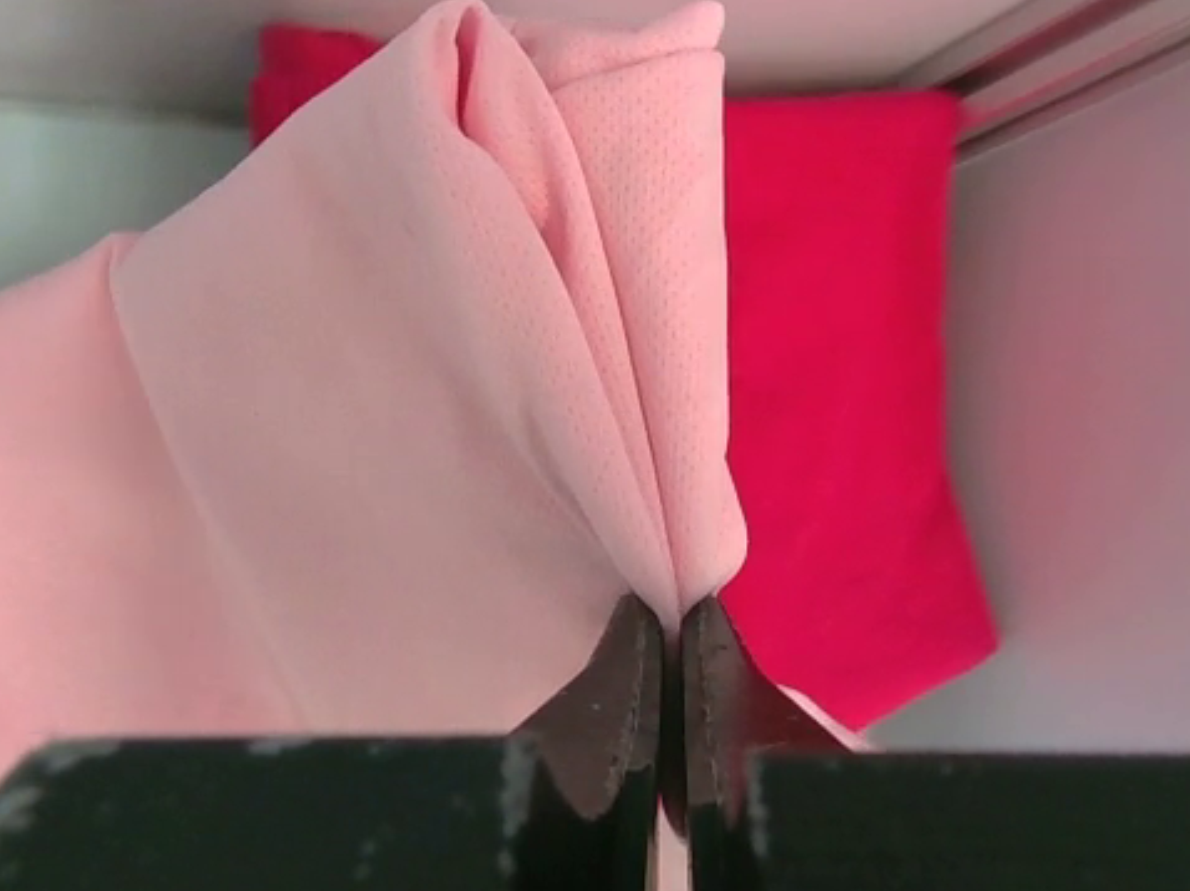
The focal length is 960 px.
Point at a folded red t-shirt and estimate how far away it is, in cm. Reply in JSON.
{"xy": [842, 354], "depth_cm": 35.1}
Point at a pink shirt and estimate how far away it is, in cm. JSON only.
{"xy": [369, 409], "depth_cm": 17.7}
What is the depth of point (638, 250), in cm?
14.2
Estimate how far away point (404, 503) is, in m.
0.18
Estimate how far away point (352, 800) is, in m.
0.04
